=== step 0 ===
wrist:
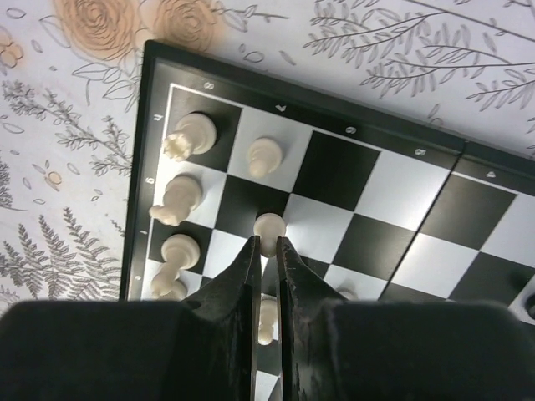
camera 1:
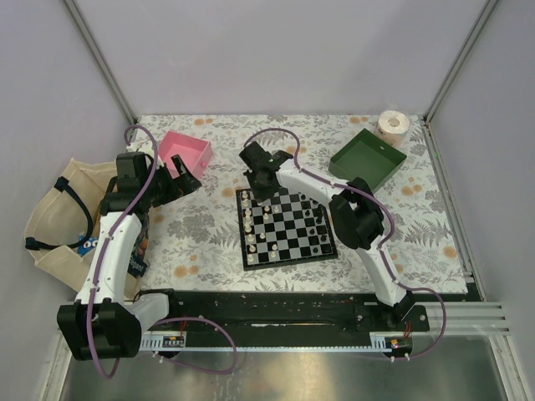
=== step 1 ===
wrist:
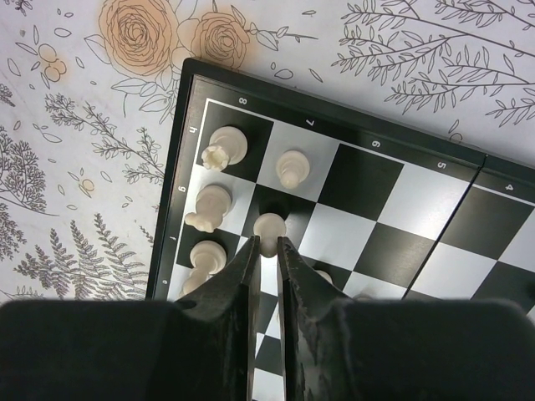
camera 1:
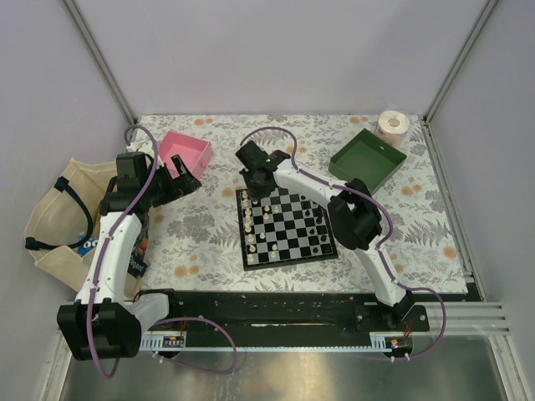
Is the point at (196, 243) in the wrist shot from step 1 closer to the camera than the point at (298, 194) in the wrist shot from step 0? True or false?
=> false
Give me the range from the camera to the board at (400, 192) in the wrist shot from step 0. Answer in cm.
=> 15.0 cm
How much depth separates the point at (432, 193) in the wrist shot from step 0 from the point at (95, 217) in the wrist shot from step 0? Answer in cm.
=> 4.5 cm
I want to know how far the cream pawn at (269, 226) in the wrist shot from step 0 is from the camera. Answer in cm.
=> 15.7 cm
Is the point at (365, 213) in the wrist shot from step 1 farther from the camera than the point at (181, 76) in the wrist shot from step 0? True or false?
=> true
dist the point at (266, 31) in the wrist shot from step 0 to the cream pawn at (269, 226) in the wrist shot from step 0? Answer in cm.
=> 8.7 cm
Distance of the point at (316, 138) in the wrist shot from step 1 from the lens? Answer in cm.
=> 15.1 cm
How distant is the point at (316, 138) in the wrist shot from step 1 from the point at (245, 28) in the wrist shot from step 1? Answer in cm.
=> 6.1 cm
